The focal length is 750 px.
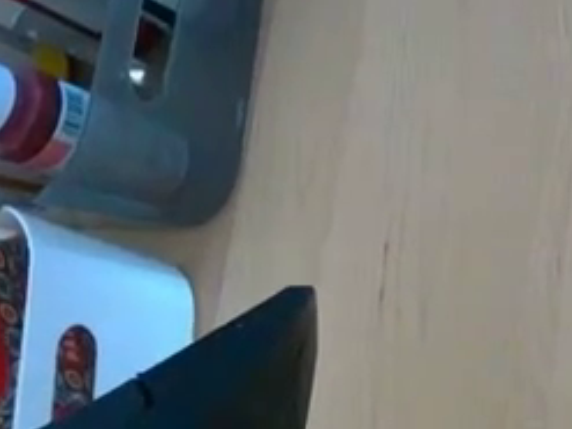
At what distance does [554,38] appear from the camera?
24.9 cm

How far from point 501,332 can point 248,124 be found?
0.470 ft

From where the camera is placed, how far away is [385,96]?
28.7cm

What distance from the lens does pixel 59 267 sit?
0.264m

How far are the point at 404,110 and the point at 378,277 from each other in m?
0.064

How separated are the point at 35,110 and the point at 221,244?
88mm

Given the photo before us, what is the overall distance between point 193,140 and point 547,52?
5.39 inches

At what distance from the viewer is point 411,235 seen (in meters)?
0.267

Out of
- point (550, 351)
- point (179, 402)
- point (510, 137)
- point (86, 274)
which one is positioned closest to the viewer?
point (179, 402)

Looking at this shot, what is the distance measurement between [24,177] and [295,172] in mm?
106

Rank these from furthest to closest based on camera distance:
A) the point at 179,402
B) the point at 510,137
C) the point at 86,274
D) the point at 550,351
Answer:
the point at 86,274 > the point at 510,137 > the point at 550,351 > the point at 179,402

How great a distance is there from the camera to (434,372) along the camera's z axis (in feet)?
0.825

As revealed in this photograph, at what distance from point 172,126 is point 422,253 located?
10.3 centimetres

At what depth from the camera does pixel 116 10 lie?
0.862 feet

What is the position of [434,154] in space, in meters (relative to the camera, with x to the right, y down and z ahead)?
(0.055, -0.022, 0.269)

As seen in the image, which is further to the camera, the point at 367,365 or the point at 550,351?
the point at 367,365

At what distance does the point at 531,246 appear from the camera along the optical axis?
0.784 ft

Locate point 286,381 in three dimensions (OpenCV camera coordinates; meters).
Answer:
(0.001, 0.020, 0.092)

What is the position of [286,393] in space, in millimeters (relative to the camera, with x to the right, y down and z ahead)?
(1, 21, 92)

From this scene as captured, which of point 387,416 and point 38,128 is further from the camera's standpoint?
point 38,128

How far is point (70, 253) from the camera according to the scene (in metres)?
0.270

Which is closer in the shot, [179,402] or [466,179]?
[179,402]

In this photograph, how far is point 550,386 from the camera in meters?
0.226
